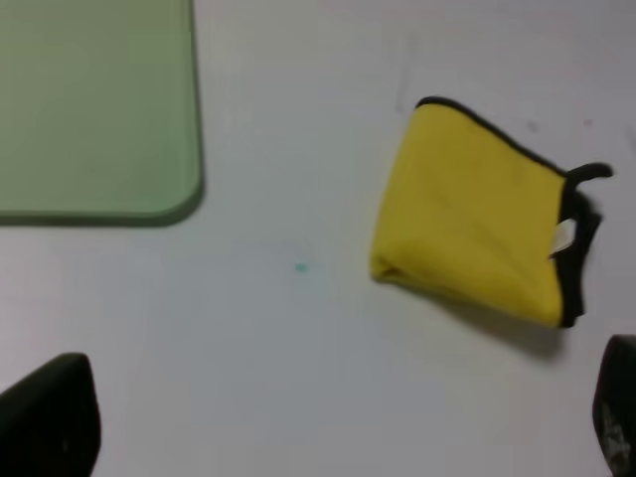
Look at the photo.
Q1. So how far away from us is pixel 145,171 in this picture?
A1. 40.4 cm.

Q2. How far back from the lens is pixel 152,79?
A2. 43.9 cm.

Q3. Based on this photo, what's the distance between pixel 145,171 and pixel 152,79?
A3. 7.8 cm.

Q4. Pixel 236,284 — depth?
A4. 38.8 cm.

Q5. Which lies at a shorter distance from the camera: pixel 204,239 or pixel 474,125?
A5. Pixel 204,239.

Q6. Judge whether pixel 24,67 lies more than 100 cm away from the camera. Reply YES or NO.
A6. NO.

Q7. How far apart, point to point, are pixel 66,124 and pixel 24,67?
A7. 5.2 cm.

